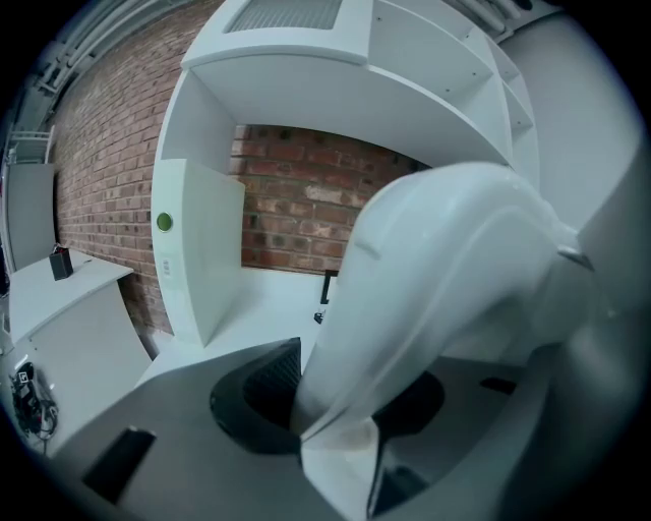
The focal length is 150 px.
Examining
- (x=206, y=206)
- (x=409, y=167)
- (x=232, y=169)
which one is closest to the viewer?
(x=206, y=206)

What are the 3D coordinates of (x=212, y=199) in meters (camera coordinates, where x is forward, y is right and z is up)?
(0.229, -0.206, 0.112)

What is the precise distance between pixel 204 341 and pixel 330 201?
1.665 feet

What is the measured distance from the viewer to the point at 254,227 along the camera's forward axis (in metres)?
0.492

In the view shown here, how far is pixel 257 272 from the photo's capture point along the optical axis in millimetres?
459

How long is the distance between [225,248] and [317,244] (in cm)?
30.1

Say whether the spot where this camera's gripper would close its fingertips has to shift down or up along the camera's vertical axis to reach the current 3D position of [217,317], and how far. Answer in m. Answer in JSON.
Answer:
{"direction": "down", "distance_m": 0.072}

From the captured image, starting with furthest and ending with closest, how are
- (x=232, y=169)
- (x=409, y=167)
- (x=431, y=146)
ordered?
1. (x=409, y=167)
2. (x=232, y=169)
3. (x=431, y=146)

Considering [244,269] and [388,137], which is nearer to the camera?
[388,137]

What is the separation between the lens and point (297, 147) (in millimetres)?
425

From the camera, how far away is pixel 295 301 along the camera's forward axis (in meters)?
0.471

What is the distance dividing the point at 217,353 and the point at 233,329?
76mm

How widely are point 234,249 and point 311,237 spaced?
252 millimetres

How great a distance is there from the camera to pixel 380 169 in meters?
0.475

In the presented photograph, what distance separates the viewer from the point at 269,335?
1.047 ft

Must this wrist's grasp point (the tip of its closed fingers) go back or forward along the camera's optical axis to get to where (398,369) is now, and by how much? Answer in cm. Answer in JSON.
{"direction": "back", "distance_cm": 6.5}

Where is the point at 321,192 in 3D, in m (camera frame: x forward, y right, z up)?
(0.483, -0.015, 0.228)

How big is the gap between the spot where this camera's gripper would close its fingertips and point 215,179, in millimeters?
313

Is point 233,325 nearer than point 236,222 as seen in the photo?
Yes

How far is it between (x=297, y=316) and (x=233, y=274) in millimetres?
211

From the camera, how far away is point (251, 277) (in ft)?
1.506

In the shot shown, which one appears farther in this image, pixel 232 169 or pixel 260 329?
pixel 232 169

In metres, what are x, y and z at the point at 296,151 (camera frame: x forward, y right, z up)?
(0.429, -0.097, 0.357)

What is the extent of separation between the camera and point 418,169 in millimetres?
482

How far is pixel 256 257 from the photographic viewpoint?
52.6 centimetres

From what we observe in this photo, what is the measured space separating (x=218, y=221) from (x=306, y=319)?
31.8cm

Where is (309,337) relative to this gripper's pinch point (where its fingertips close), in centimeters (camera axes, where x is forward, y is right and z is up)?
(22.8, -4.7, -12.4)
